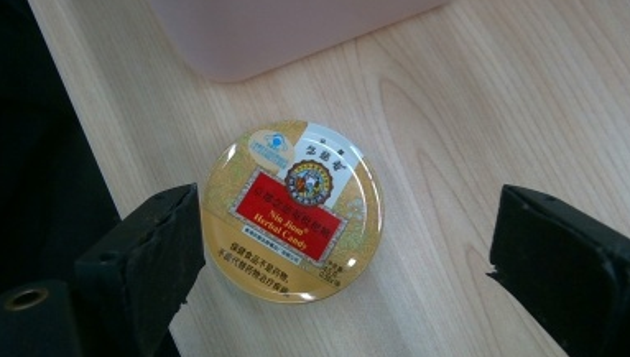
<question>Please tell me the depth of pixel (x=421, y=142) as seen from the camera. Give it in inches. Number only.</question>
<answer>6.6</answer>
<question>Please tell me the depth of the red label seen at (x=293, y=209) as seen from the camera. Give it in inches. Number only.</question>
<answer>5.3</answer>
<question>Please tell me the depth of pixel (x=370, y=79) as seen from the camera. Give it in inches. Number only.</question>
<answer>6.7</answer>
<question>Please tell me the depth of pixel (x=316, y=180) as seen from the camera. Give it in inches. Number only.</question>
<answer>5.4</answer>
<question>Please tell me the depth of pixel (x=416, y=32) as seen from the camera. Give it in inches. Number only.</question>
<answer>6.9</answer>
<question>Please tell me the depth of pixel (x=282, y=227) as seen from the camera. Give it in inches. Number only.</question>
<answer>5.3</answer>
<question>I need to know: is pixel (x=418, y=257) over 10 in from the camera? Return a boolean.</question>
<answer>false</answer>
